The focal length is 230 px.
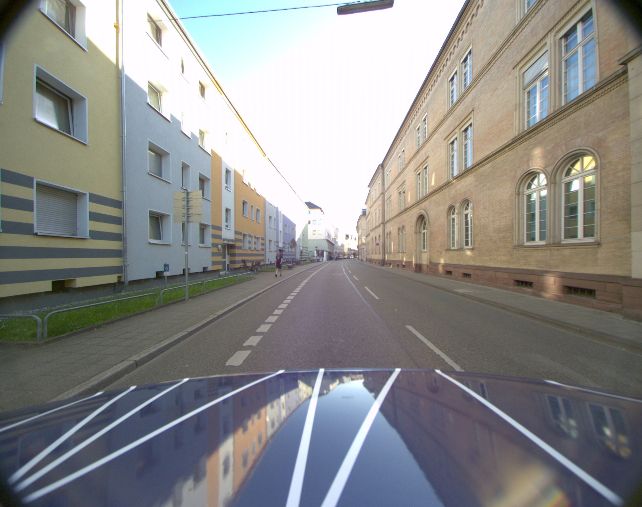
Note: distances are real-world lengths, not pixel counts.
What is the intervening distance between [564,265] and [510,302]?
5.97ft

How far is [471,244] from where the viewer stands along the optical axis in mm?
11949

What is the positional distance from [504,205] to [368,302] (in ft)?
23.2

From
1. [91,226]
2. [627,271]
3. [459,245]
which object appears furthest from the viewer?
[459,245]

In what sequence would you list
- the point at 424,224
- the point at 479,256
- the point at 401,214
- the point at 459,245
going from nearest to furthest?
the point at 479,256 → the point at 459,245 → the point at 424,224 → the point at 401,214

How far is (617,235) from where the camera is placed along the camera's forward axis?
560 cm

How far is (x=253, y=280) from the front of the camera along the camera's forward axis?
44.4 ft

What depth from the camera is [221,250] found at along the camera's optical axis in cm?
1462

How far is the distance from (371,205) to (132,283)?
1457 inches

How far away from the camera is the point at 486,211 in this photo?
10369mm

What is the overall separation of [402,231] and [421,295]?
580 inches

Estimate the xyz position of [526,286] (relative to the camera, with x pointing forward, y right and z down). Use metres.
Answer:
(8.51, 7.70, 1.14)

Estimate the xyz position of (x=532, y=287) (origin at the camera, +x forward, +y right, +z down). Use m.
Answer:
(8.05, 7.52, 1.13)

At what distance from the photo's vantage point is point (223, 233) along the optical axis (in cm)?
1518

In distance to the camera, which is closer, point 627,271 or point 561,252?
point 627,271

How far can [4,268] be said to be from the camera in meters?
4.95

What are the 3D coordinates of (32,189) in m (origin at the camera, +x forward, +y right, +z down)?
(5.44, -7.01, -1.60)

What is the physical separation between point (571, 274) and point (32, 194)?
14.6 meters

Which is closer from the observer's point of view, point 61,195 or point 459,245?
point 61,195

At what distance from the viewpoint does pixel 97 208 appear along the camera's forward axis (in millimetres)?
6980

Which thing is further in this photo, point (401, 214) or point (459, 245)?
point (401, 214)

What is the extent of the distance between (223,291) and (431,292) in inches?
371

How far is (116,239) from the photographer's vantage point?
7619 millimetres
